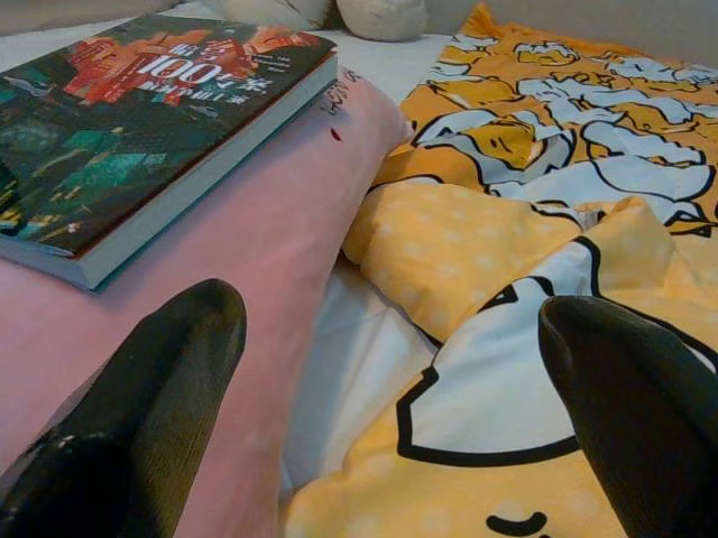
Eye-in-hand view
Report the depth value at point [19, 467]. In cm, please.
5.5 centimetres.
Which lies at a shorter distance from the camera: point [553, 324] or point [496, 31]?
Point [553, 324].
Which has the lower depth value, point [505, 290] or point [374, 140]?
Point [505, 290].
Assess if point [205, 191] is at a larger distance from the camera than point [356, 113]. Answer yes or no.
No.
what's the real distance point [374, 140] to point [553, 324]
In cm, please.
25.6 centimetres.
